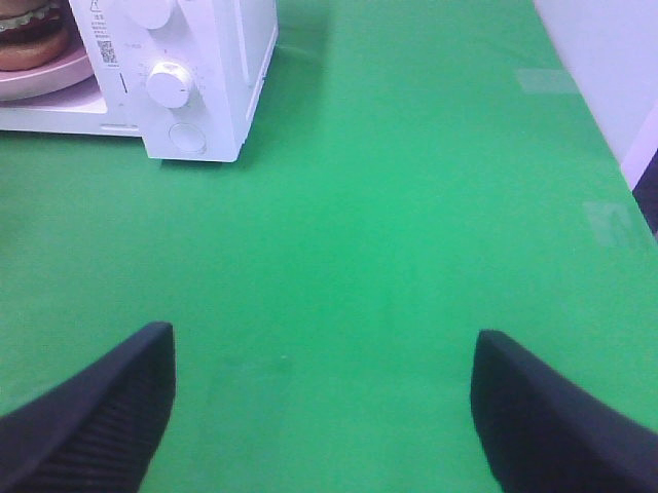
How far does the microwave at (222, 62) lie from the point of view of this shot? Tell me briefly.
About 0.444 m from the camera.
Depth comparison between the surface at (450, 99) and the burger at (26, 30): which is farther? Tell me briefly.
My answer is the surface at (450, 99).
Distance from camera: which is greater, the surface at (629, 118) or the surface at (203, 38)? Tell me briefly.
The surface at (629, 118) is farther.
